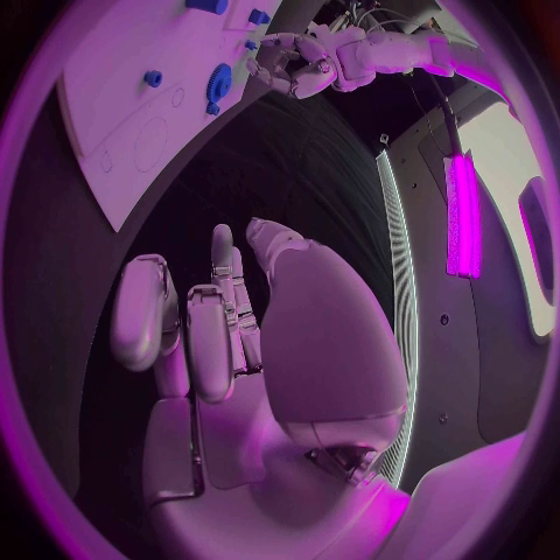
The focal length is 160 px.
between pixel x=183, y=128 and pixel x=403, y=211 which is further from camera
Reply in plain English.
Looks like pixel x=403, y=211.
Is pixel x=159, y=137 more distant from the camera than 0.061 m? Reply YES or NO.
YES
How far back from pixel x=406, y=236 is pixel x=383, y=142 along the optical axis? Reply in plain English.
Roughly 0.57 m farther from the camera.
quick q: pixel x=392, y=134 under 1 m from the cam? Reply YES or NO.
NO
